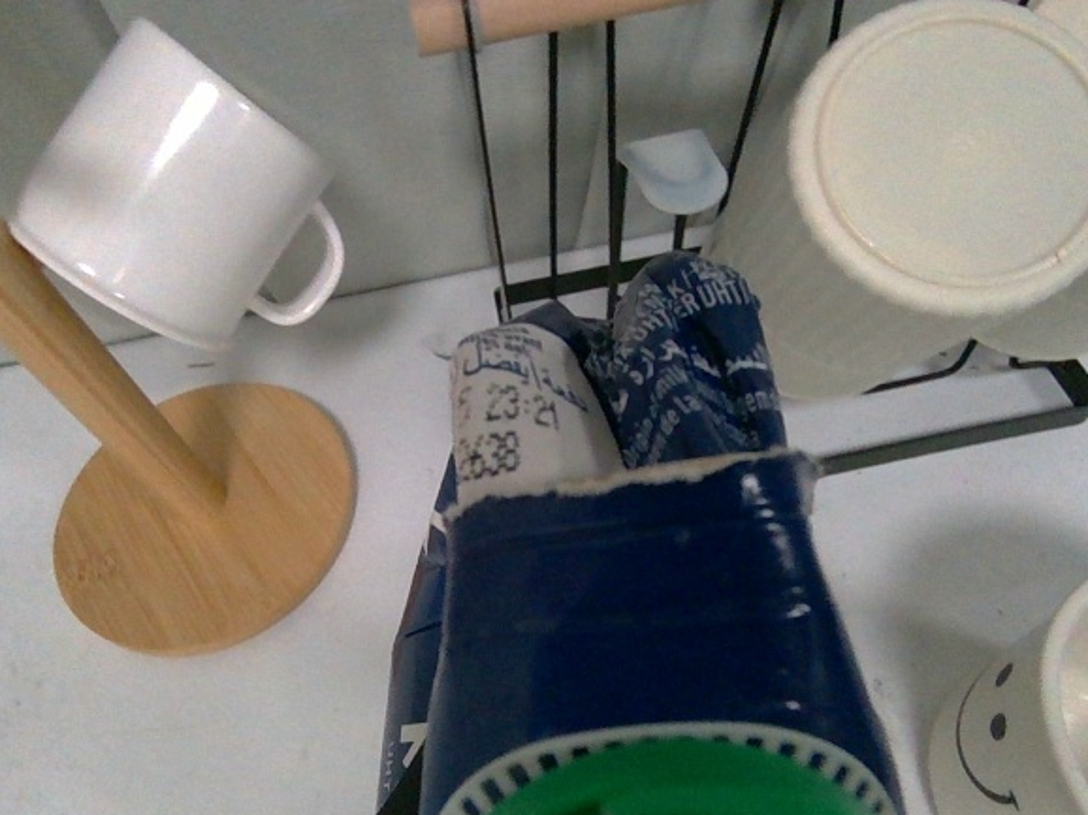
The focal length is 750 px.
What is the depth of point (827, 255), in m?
0.17
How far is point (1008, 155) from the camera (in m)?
0.16
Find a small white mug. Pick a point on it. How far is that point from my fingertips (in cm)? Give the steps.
Where the fingertips would meet: pixel (558, 621), depth ≈ 10.2 cm
Small white mug: pixel (168, 192), depth ≈ 19.6 cm
Forward = object depth − fingertip depth = 19.6 − 10.2 = 9.4 cm
Right of the fingertips ≈ -9.4 cm
Down from the fingertips ≈ -9.2 cm
Straight-line distance = √(forward² + right² + down²) = √(9.4² + (-9.4)² + (-9.2)²) = 16.2 cm
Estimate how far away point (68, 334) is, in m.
0.22
